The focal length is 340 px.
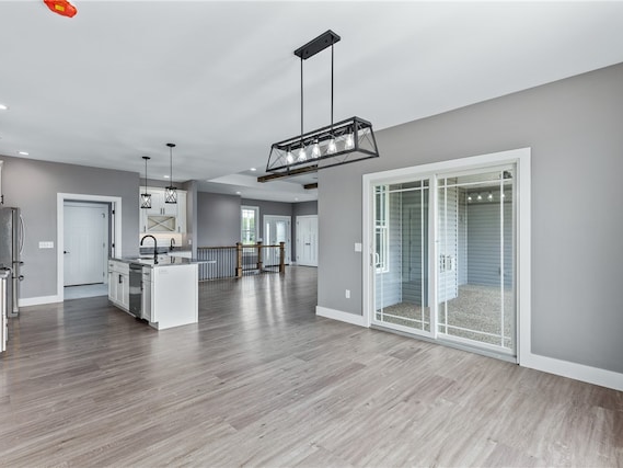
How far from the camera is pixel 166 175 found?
8258 millimetres

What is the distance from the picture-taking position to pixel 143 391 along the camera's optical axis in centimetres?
282

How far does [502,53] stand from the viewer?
2.68 meters

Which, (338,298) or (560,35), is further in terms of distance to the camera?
(338,298)

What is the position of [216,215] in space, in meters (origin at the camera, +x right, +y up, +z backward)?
(-3.22, 0.63, -11.41)

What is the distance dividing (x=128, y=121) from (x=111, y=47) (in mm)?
1846

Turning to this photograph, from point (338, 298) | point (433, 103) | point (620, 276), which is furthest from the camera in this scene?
point (338, 298)

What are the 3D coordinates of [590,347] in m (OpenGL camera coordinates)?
(2.47, -1.01, -3.02)

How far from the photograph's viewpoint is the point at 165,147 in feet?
18.2

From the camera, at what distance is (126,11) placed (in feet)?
7.09

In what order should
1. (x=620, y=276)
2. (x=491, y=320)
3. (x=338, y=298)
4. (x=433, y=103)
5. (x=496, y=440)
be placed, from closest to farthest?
(x=496, y=440) → (x=620, y=276) → (x=433, y=103) → (x=491, y=320) → (x=338, y=298)

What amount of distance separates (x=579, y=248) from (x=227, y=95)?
144 inches

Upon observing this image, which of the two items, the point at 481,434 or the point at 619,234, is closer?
the point at 481,434

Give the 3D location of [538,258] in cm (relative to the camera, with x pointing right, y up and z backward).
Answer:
(219, -23, -329)

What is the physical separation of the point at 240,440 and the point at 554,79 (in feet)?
12.9

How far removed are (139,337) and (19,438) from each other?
217cm

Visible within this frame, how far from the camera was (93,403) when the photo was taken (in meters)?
2.61

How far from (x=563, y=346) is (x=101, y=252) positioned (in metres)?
9.19

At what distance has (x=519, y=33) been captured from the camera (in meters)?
2.42

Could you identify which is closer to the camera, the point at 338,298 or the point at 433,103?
the point at 433,103

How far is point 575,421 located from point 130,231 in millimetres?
7866

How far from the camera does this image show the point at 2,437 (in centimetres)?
218

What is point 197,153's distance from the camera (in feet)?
19.9
